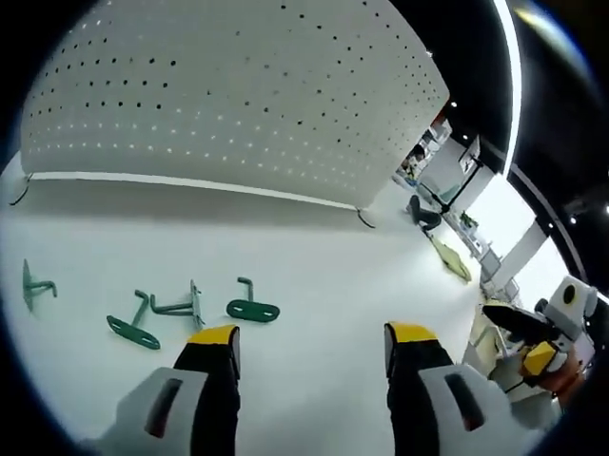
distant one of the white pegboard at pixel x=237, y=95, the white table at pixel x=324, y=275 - the white table
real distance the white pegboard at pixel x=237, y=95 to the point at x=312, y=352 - 279 mm
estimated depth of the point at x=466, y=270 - 644 mm
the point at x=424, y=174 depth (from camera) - 4322 mm
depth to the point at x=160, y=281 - 134 mm
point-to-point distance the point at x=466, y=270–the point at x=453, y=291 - 303 mm
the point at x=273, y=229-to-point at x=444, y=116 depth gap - 3275 mm
